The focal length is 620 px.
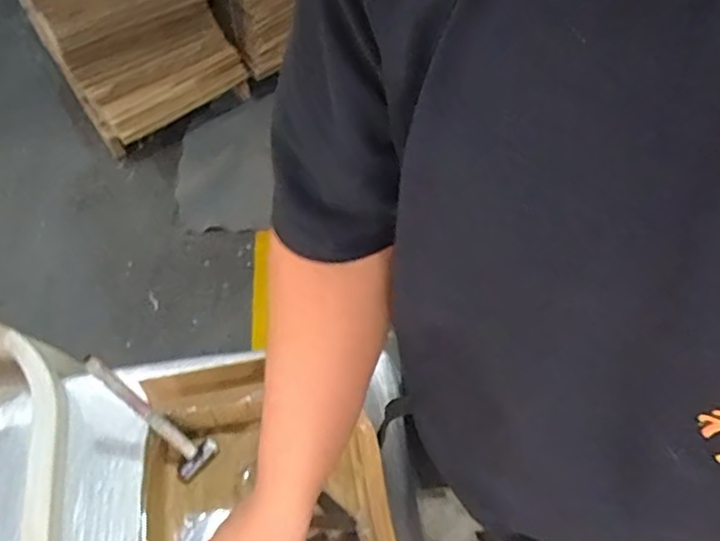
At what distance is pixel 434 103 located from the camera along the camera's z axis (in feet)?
0.860

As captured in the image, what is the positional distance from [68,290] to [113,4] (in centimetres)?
79.0

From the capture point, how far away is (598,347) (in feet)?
0.892

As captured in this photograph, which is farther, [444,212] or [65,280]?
[65,280]

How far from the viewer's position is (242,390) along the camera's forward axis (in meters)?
0.774

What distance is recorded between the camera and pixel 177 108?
6.338ft

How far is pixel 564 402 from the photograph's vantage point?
314mm

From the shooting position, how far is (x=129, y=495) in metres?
0.688

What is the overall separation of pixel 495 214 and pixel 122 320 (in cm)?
163.5

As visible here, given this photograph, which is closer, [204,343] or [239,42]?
[204,343]

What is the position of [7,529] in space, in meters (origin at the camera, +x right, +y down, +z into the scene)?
(-0.394, 0.290, 0.688)

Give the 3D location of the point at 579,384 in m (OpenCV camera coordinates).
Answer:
(0.105, 0.054, 0.295)

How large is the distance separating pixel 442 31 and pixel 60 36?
167.3cm

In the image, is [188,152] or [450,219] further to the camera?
[188,152]

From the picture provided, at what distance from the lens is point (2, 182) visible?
202.3cm

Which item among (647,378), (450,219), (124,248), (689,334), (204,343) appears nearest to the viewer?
(689,334)

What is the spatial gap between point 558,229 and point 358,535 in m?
0.509

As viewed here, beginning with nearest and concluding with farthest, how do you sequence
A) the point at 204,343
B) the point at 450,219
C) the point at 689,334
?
the point at 689,334 < the point at 450,219 < the point at 204,343

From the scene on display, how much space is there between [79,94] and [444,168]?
2.084 meters

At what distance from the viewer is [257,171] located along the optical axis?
1926 mm

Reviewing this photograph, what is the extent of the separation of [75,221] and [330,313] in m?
1.696

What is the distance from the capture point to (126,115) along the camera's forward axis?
6.105ft

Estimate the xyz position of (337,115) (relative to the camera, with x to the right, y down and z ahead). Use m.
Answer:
(-0.012, -0.084, 0.335)
